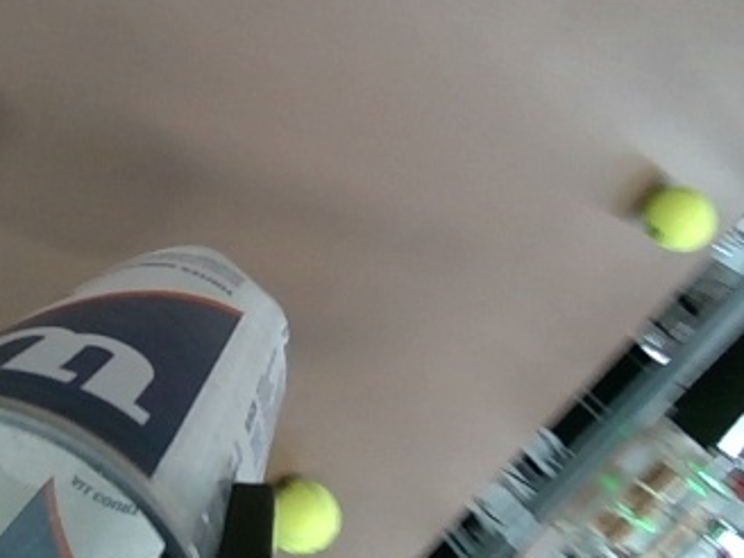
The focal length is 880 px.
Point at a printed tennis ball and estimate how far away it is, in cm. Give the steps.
Location: (307, 511)
Edges: (308, 479), (308, 554)
Size in pixels = 554 − 479 = 75 px
True size ≈ 6.8 cm
Depth = focal length × true size / size in pixels = 880 × 6.8 / 75 = 79.8 cm
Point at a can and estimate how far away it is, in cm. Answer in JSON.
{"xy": [80, 443], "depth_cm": 12.7}
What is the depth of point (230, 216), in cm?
50.9
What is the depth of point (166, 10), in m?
0.384
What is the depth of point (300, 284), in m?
0.610
